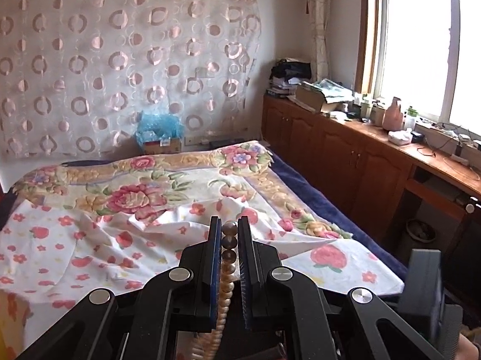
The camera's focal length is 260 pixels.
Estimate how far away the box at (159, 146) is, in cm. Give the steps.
Real size ≈ 28.9 cm
Endpoints: (143, 148), (181, 145)
Size in the image = √((181 - 143)² + (148 - 145)²) = 38 px
Distance = focal length · real size / size in the image = 260 · 28.9 / 38 = 197.7 cm
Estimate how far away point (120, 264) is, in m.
0.69
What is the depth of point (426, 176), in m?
1.09
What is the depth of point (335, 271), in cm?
43.2
